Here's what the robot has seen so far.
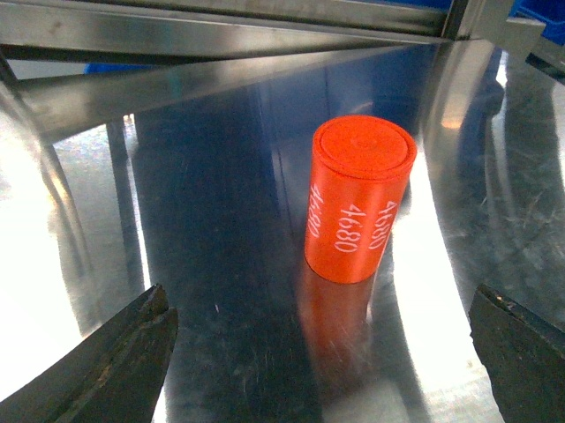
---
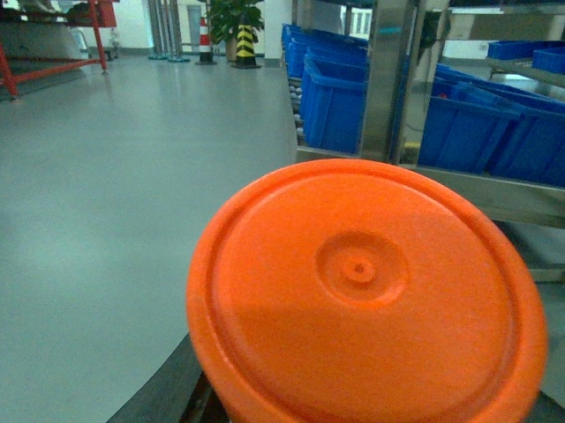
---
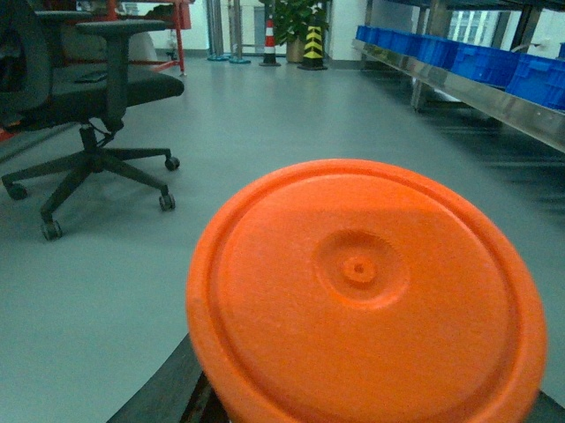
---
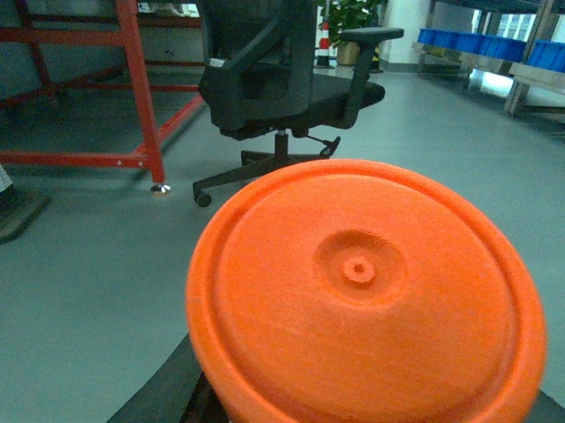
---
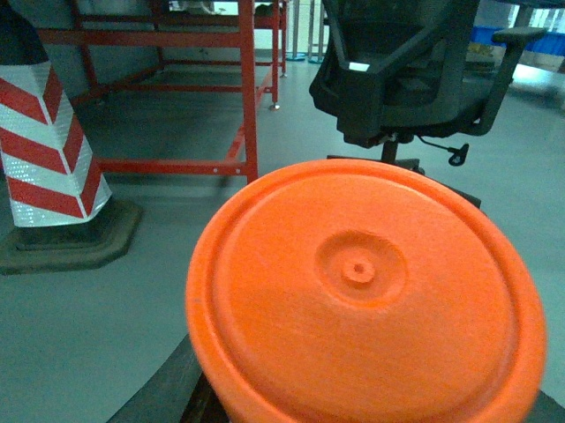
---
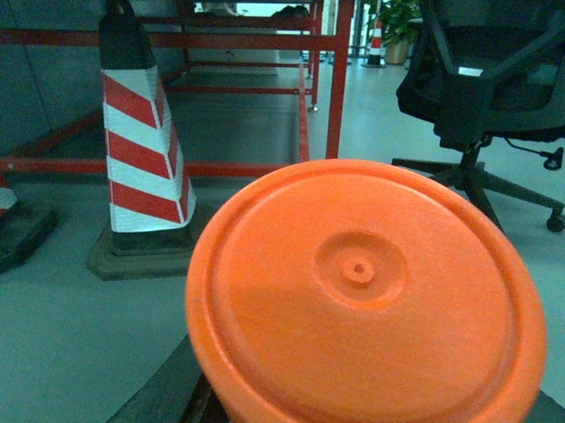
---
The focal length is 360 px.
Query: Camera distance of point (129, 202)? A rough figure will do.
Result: 928 mm.
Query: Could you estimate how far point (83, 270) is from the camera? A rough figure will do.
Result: 976 mm.
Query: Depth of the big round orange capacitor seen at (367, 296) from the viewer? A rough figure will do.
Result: 65 mm.
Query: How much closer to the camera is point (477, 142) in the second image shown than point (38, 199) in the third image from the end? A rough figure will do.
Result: 431 mm.
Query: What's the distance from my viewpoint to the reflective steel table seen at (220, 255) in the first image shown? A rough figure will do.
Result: 224 mm.
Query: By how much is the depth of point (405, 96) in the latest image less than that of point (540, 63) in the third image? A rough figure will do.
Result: 184 mm.
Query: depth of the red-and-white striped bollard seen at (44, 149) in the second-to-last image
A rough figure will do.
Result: 902 mm.
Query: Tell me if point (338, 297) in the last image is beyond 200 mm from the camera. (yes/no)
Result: No.
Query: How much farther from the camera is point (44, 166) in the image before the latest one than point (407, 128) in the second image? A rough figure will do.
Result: 249 mm.
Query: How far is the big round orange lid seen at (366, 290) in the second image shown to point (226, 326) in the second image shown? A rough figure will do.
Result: 28 mm.
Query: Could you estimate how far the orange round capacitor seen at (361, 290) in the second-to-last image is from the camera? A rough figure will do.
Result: 64 mm.
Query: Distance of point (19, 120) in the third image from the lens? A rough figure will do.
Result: 1139 mm.
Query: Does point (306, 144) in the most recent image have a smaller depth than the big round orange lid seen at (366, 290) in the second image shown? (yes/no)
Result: No.
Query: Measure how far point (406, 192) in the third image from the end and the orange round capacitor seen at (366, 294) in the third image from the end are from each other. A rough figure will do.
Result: 21 mm.
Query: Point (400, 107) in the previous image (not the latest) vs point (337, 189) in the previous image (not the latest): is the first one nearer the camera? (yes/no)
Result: No.
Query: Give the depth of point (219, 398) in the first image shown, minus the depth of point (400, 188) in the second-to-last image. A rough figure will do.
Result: 98 mm.
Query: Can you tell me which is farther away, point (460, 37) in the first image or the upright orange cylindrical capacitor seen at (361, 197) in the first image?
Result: Point (460, 37) in the first image.
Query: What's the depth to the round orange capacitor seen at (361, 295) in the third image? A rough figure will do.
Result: 66 mm.
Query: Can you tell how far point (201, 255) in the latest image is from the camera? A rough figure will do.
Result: 66 mm.
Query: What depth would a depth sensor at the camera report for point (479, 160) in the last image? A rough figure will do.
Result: 1746 mm.
